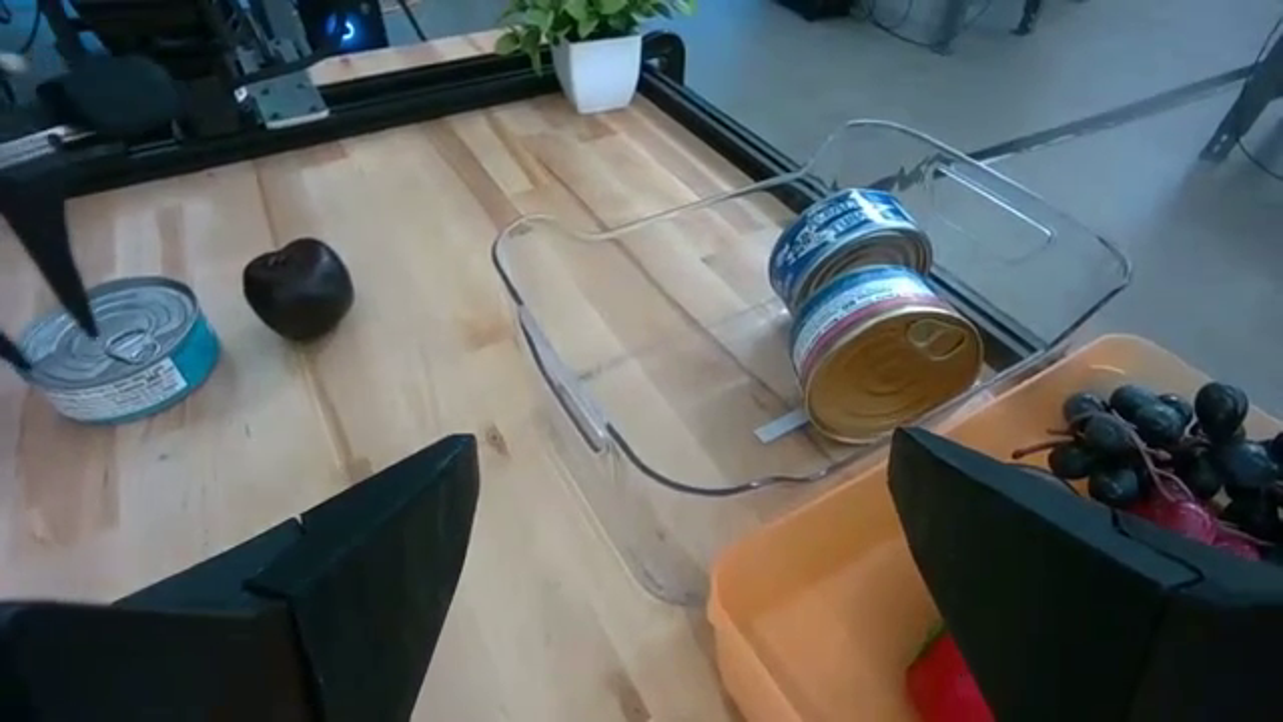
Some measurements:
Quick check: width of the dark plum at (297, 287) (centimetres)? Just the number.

5.4

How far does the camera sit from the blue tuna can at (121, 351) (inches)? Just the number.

13.1

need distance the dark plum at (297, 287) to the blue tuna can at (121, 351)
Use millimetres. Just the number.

90

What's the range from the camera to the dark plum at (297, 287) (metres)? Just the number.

0.358

